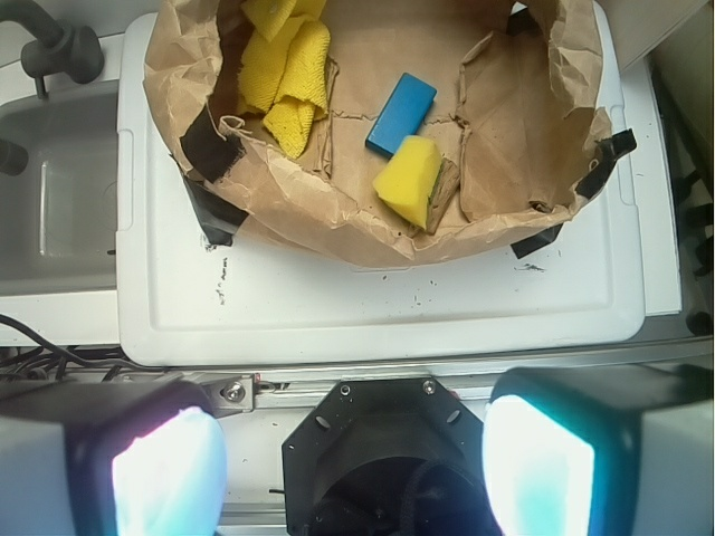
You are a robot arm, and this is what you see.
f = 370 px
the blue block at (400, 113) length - 6 centimetres.
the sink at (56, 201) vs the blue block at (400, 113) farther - The sink.
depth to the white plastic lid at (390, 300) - 28 centimetres.
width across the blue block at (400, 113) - 3 centimetres.
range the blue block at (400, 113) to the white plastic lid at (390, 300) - 14 centimetres.
